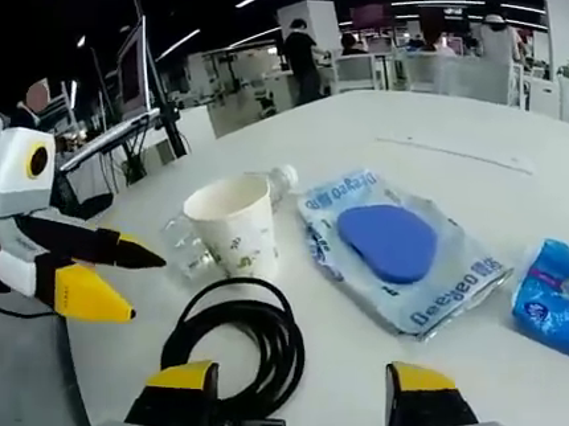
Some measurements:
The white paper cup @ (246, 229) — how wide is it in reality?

0.055 meters.

